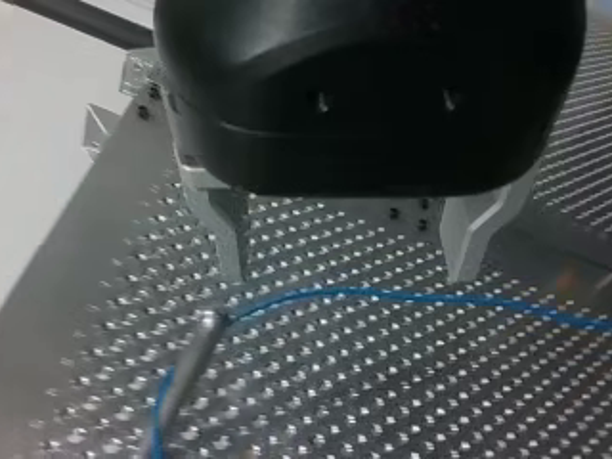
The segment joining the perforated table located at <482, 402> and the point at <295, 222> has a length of 8.1 in.
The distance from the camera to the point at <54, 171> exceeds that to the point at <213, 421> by 3.1 in.
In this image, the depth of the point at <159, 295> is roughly 15.6 in.
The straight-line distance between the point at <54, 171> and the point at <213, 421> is 8.7 in.
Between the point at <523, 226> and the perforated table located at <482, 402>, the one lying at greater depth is the point at <523, 226>.
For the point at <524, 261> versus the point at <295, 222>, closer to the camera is the point at <295, 222>.
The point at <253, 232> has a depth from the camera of 18.3 in.
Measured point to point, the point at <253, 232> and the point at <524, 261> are 11.0 in apart.
